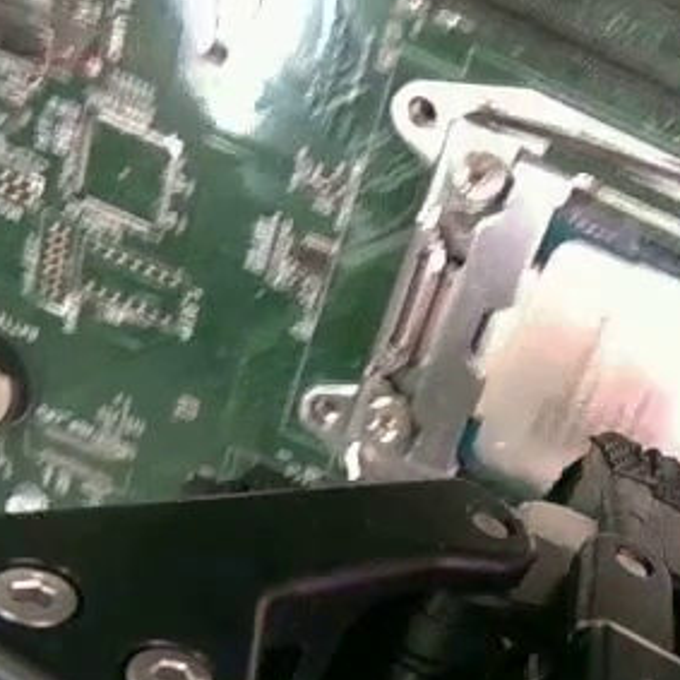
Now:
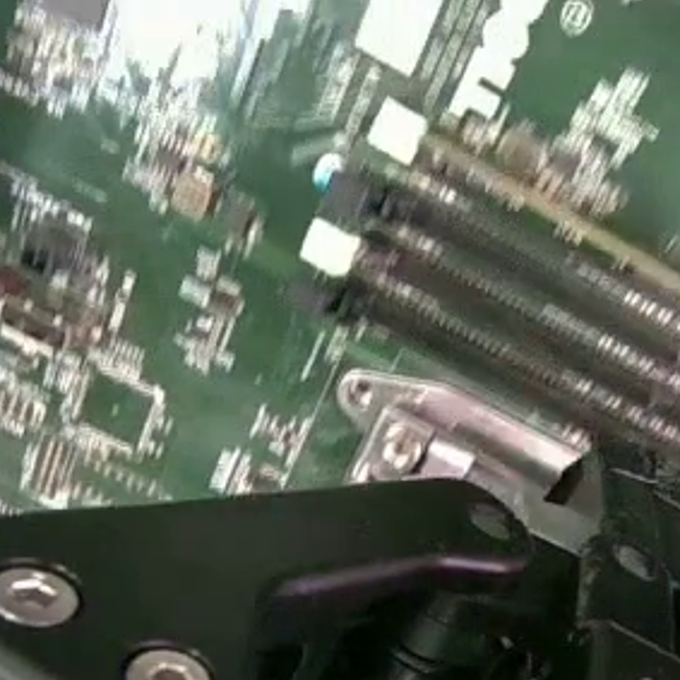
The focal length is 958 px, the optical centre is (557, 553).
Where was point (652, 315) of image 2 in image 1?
out of view
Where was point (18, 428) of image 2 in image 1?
[13, 212]
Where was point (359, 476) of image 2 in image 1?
[427, 229]
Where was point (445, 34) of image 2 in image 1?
out of view
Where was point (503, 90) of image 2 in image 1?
out of view
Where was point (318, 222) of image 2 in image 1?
out of view
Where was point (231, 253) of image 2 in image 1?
out of view
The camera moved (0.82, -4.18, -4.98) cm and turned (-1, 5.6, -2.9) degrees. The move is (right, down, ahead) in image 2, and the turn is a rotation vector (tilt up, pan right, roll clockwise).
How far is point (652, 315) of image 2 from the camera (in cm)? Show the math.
Same point in image 1: out of view, so can't triangulate
Depth by eye: about 18.9 cm
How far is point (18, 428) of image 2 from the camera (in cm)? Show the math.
Same point in image 1: (13, 212)
Lens distortion: too large to triangulate
Depth by eye: about 20.7 cm
